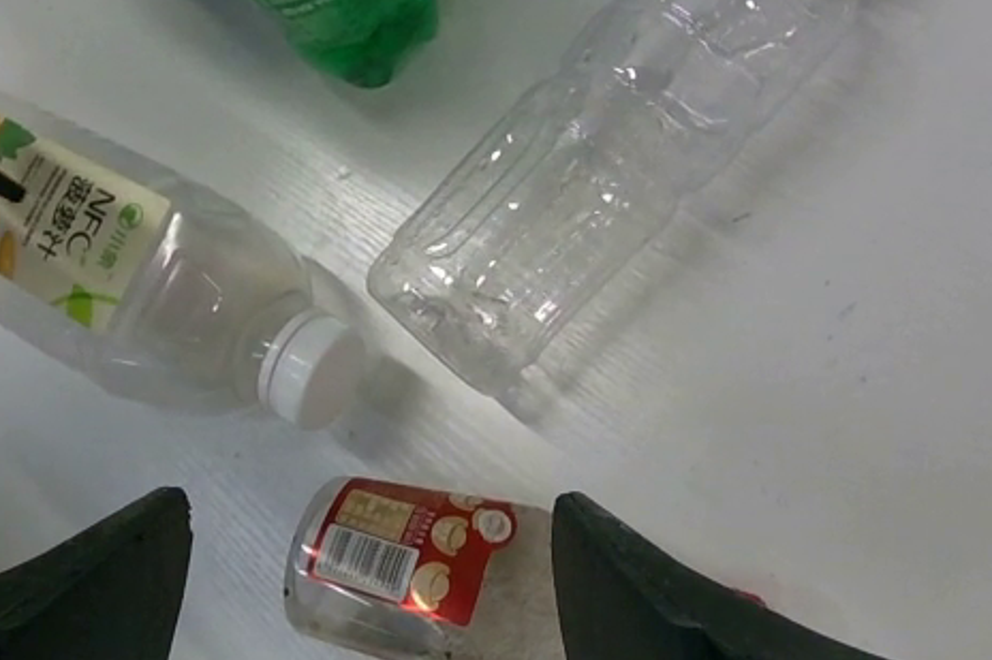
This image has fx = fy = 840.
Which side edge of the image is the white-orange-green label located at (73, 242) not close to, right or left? right
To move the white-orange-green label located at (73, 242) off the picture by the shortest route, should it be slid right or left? left
